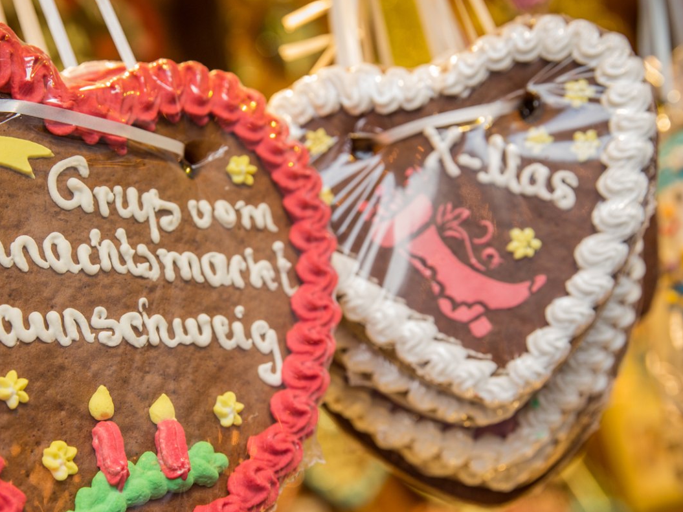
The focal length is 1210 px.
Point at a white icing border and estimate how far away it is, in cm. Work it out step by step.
Position in the image: (589, 250)
Edge pixels: (477, 399), (526, 19)
Size in pixels = sqrt((526 - 477)^2 + (399 - 19)^2) = 383 px
Actual size: about 15.7 cm
Distance from the camera = focal length * actual size / size in pixels = 1210 * 15.7 / 383 = 49.6 cm
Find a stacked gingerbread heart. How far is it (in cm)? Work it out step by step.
Position in the image: (482, 246)
Edge pixels: (459, 496), (504, 26)
Size in pixels = sqrt((504 - 459)^2 + (496 - 26)^2) = 472 px
Actual size: about 19.4 cm
Distance from the camera = focal length * actual size / size in pixels = 1210 * 19.4 / 472 = 49.7 cm
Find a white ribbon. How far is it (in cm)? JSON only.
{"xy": [78, 122], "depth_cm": 39.2}
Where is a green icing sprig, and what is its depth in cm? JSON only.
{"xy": [142, 486], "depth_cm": 37.0}
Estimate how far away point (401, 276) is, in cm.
47.9
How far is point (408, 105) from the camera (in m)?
0.50
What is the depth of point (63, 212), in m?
0.38
